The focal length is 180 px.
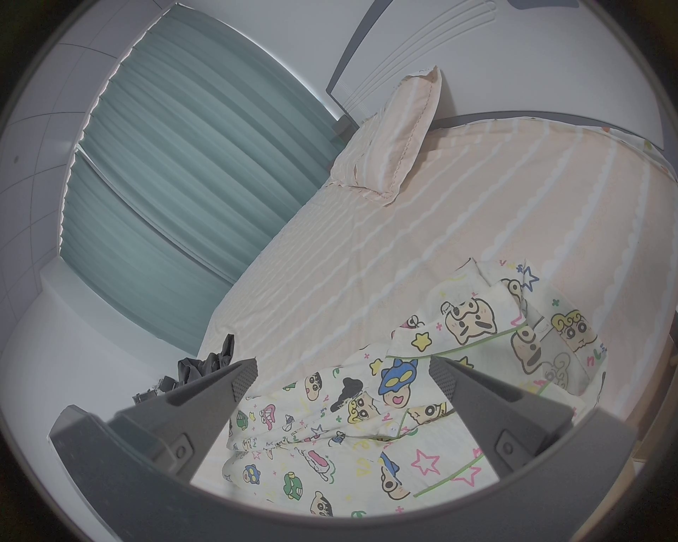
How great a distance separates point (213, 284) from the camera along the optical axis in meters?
1.643

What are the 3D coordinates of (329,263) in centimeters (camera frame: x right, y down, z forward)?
(-2.4, -2.1, 46.6)

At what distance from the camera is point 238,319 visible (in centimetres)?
76.7

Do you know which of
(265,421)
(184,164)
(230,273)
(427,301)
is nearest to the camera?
(427,301)

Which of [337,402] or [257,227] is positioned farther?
[257,227]

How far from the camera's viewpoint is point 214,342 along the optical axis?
0.893m

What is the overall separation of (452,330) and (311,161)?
160.7 centimetres

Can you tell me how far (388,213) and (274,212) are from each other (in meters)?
1.331

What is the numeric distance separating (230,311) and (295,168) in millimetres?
1200

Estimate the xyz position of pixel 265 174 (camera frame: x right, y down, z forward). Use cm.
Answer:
(-60.4, -79.9, 132.2)

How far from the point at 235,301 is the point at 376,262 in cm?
100.0

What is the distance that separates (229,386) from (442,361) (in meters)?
0.099

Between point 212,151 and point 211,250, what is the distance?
2.843 feet

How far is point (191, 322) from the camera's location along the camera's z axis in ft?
5.781

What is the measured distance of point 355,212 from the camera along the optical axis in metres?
0.530

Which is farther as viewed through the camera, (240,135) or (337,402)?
(240,135)

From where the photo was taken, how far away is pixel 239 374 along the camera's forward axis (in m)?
0.072

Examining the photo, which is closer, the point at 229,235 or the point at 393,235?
the point at 393,235

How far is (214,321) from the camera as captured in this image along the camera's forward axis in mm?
1225

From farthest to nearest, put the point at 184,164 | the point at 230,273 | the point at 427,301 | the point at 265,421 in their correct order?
the point at 230,273 > the point at 184,164 > the point at 265,421 > the point at 427,301

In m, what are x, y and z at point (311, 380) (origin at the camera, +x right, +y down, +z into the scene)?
(-0.043, 0.175, 0.265)

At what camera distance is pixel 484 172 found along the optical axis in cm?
26.4

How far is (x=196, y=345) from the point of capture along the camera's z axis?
6.355 ft
